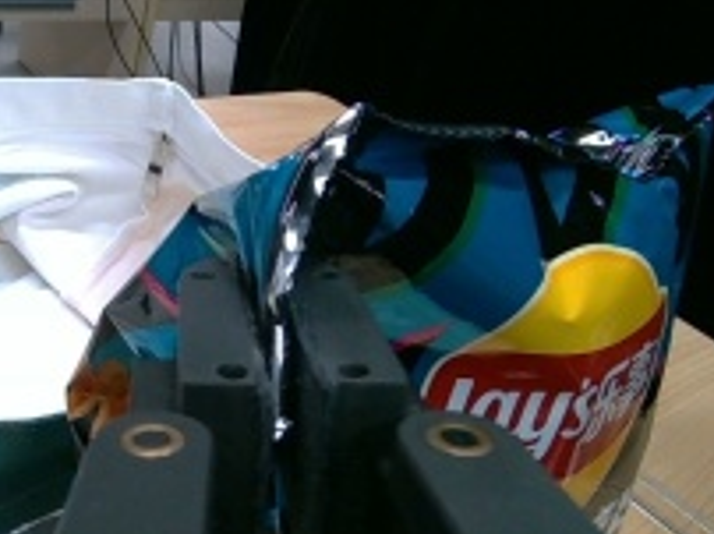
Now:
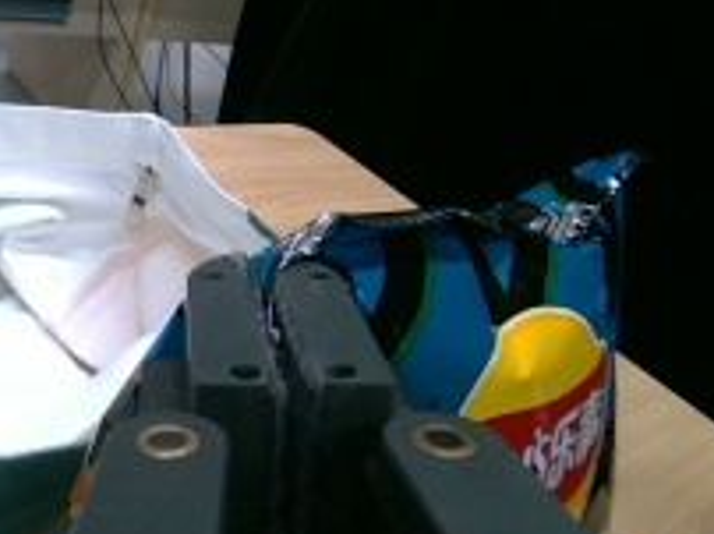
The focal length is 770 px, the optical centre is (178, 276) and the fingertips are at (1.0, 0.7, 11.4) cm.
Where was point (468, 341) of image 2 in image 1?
[511, 271]
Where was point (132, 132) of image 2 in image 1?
[145, 99]
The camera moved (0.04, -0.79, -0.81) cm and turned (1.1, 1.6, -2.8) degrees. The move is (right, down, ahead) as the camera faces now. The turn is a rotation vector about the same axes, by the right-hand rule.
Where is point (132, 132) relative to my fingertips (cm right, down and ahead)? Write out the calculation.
In image 1: (145, 99)
Lens distortion: small
Without the rotation = (145, 99) rotated by (-1.1, -1.6, 2.8) degrees = (132, 112)
Parallax in y = 112 - 132 = -20 px
Pixels from centre = 112 - 276 = -164 px
Depth = (focal length · move down - pixels from centre · move ahead) / parallax = (770 · (-0.79) - (-164) · (-0.81)) / (-20) = (-608.3 - 132.84) / (-20) = -741.14 / (-20) = 37.1 cm
Right of the camera = (x - centre x) · depth / focal length = (132 - 178) · 37.1 / 770 = -2.2 cm
Down from the camera = (y - centre y) · depth / focal length = (132 - 276) · 37.1 / 770 = -6.9 cm
From the fingertips = (right, down, depth) - fingertips = (-2.2, -6.9, 37.1) - (1.0, 0.7, 11.4) = (-3.2, -7.6, 25.7) cm
Would the fingertips close on that exact spot? no
